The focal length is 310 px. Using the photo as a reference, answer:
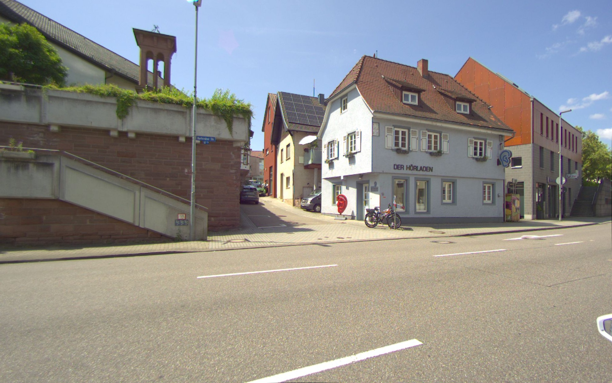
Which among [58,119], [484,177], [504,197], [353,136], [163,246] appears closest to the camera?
[163,246]

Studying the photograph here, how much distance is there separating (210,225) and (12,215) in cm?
653

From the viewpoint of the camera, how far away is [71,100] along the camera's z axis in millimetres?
11798

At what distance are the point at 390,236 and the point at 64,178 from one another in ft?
37.3

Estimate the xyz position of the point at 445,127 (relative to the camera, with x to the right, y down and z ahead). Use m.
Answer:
(8.19, -3.82, 18.81)

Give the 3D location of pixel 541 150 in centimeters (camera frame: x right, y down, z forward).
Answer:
(2068, -372, 2784)

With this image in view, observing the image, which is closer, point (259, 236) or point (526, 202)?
point (259, 236)

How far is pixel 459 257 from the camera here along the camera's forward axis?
7799 mm

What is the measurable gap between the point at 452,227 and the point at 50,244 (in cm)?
1633

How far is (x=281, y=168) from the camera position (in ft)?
107

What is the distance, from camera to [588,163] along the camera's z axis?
41962 mm

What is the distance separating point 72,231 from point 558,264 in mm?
13362

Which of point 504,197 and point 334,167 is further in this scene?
point 504,197

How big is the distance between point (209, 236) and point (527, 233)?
46.1ft

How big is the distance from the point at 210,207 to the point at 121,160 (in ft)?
13.0

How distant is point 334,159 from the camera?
20.5 meters

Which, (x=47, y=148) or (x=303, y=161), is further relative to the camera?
(x=303, y=161)

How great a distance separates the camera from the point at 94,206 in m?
9.99

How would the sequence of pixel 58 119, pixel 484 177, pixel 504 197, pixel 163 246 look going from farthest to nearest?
1. pixel 504 197
2. pixel 484 177
3. pixel 58 119
4. pixel 163 246

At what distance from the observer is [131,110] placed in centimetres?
1256

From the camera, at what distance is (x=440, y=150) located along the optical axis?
60.9 ft

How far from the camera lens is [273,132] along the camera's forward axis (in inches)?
1384

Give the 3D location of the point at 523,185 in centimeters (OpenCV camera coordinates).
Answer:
(1782, -65, 2599)
